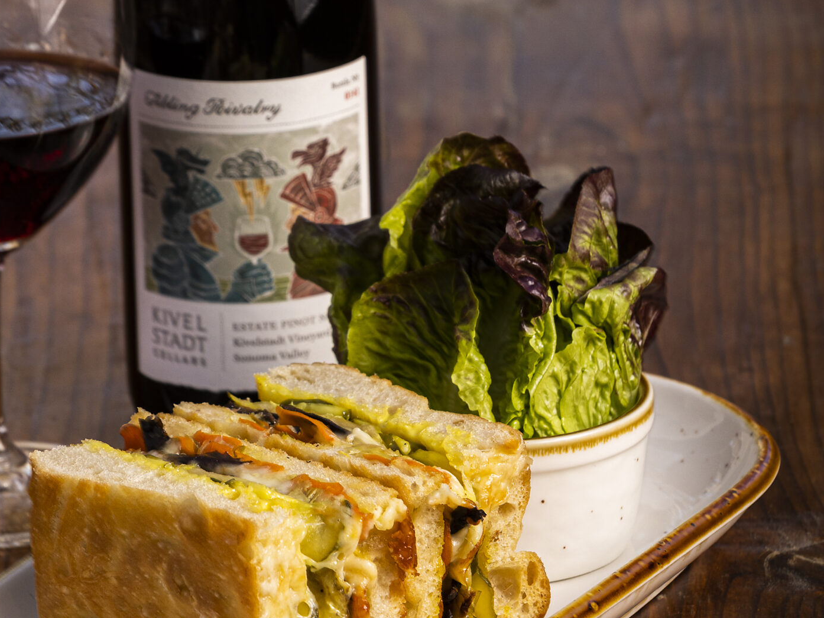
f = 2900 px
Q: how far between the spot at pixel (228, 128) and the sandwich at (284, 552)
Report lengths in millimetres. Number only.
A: 229
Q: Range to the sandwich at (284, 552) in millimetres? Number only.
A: 700
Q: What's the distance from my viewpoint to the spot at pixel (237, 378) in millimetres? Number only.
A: 929
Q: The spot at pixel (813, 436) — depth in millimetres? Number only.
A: 938
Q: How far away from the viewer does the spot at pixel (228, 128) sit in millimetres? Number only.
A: 903
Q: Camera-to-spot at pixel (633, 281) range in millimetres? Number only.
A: 804
